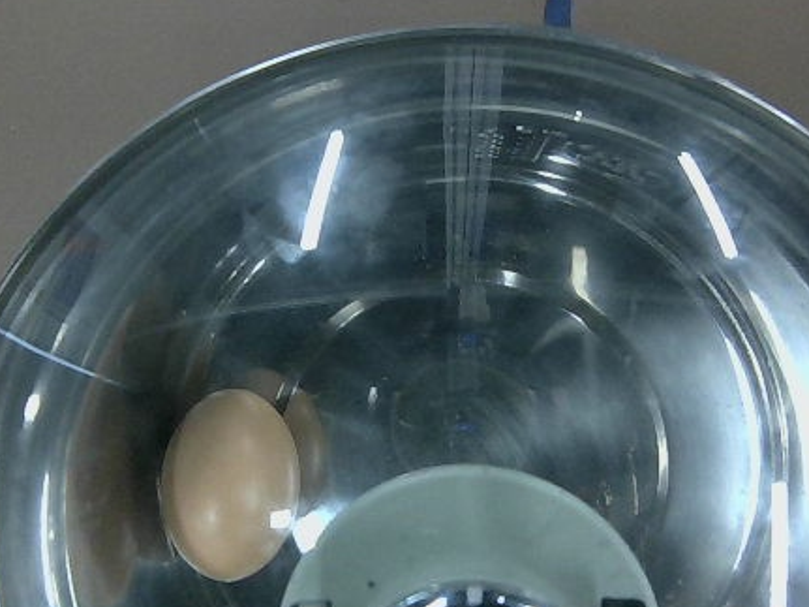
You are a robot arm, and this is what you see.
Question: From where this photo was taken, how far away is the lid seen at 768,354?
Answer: Roughly 25.7 cm from the viewpoint.

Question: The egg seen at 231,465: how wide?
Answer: That'd be about 4.1 cm.

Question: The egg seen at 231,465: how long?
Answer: Around 5.8 cm long.

